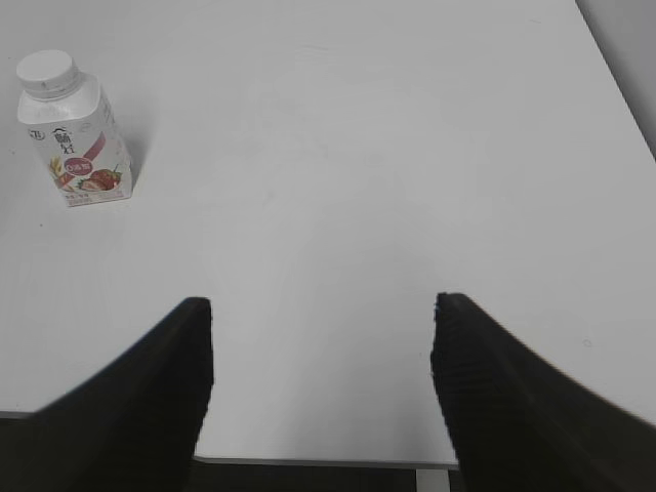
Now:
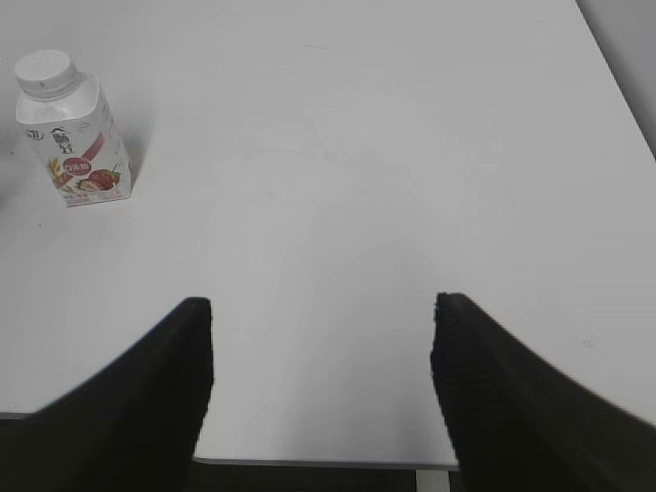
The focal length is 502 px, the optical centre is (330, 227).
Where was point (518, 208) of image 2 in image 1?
[518, 209]
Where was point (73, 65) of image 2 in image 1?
[74, 65]
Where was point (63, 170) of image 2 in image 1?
[64, 170]
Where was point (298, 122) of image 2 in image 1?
[299, 122]
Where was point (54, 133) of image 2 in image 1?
[56, 133]
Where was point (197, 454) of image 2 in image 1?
[197, 453]
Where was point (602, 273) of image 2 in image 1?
[601, 273]
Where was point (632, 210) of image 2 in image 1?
[632, 211]
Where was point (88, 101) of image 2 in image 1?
[90, 102]
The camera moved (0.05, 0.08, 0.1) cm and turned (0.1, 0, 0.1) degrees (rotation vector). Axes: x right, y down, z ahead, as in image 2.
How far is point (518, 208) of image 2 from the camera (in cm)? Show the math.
Match in image 1: (518, 209)
Lens distortion: small
With the camera's turn undone = (518, 209) rotated by (-0.1, 0, -0.1) degrees = (518, 210)
Disparity in y = 210 − 208 = 2 px, too small to triangulate
Depth by eye ≈ 44.8 cm
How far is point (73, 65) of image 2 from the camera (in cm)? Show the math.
Match in image 1: (74, 65)
Lens distortion: small
With the camera's turn undone = (74, 65) rotated by (-0.1, 0, -0.1) degrees = (74, 66)
Disparity in x = 74 − 73 = 1 px, too small to triangulate
Depth by eye ≈ 35.4 cm
